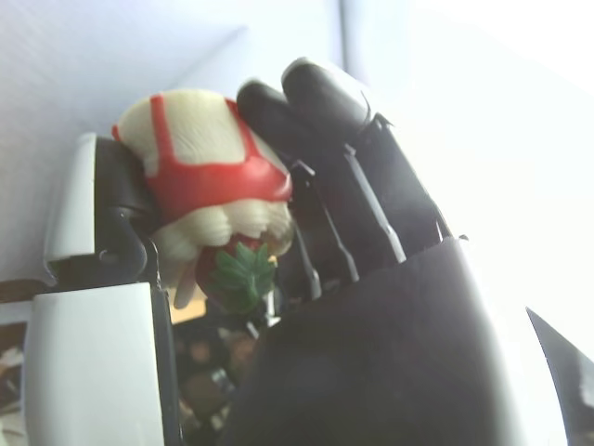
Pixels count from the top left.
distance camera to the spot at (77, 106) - 24.7 cm
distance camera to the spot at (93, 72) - 23.3 cm
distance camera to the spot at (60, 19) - 19.4 cm
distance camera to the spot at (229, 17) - 27.1 cm
